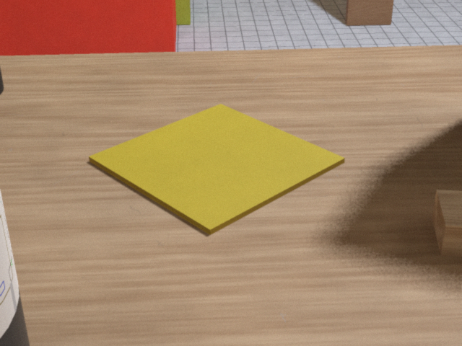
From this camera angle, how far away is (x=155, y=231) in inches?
13.90

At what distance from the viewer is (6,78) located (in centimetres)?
52.0

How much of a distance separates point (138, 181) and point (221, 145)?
0.195ft

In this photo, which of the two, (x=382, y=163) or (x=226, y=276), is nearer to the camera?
(x=226, y=276)

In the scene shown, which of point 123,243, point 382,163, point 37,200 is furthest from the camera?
point 382,163

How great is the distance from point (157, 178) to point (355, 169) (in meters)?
0.11

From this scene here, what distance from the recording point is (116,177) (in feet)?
1.30

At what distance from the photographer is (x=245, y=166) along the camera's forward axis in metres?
0.40

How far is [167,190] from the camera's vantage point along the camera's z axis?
0.38 m

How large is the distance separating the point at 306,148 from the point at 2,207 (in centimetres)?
21.9

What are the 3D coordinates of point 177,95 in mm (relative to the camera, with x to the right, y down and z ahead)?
(-36, -52, 492)

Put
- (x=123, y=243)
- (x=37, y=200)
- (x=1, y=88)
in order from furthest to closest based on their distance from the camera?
1. (x=1, y=88)
2. (x=37, y=200)
3. (x=123, y=243)

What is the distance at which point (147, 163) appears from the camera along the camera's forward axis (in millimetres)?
404

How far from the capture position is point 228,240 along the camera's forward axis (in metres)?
0.35

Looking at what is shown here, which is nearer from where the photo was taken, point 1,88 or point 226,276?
point 226,276

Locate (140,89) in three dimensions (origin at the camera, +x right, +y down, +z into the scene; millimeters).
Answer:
(-62, -58, 502)

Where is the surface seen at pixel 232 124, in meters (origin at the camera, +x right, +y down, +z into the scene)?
(0.001, -0.030, 0.446)

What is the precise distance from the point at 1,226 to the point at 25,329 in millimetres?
49

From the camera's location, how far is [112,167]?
0.40 m

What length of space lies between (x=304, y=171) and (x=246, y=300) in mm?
109

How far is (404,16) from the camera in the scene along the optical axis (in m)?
2.66

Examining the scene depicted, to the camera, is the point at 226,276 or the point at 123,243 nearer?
the point at 226,276

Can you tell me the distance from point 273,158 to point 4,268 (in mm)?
205
